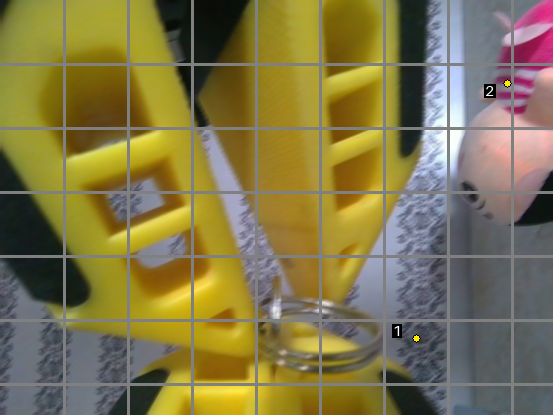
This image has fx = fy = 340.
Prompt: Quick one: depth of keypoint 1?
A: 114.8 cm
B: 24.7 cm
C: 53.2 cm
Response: C

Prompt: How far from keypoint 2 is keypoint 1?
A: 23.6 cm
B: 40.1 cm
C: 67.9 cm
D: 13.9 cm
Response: B

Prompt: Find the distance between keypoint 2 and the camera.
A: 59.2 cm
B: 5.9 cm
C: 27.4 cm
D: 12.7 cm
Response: C

